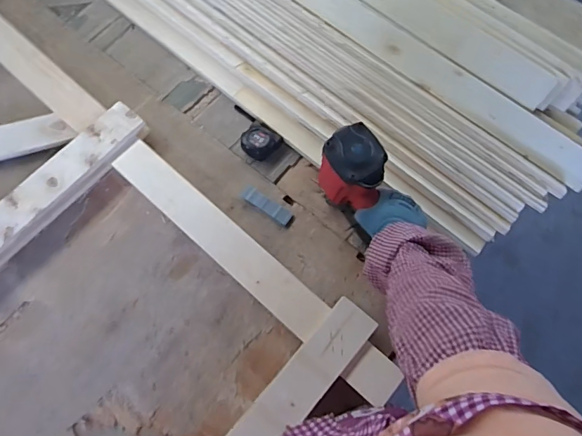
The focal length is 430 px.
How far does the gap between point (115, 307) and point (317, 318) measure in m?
0.355

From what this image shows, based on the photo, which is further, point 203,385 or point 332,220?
point 332,220

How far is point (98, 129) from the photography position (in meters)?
0.799

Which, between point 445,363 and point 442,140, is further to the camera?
point 442,140

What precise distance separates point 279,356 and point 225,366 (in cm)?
9.1

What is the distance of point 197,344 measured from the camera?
2.475ft

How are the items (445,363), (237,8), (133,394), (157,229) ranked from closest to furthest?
1. (445,363)
2. (133,394)
3. (157,229)
4. (237,8)

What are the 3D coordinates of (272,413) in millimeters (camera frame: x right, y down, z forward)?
(-27, 296, 666)

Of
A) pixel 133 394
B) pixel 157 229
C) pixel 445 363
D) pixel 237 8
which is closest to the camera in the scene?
pixel 445 363

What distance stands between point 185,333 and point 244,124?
0.411 metres

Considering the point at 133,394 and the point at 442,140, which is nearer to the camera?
the point at 133,394

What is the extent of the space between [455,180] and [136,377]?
2.158ft

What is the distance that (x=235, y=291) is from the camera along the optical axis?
77.7 cm

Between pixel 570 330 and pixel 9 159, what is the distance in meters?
1.572

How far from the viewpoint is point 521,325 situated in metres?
1.423

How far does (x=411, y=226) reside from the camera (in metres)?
0.558

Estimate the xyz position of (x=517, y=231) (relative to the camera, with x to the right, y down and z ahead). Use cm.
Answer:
(78.2, 4.5, 146.4)

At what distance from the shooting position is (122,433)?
713 mm

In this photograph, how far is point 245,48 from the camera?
894 mm

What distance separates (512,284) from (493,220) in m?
0.788

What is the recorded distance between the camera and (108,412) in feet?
2.367

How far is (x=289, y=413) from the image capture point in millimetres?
660

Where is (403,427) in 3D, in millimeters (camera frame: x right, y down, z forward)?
(80, 149, 309)
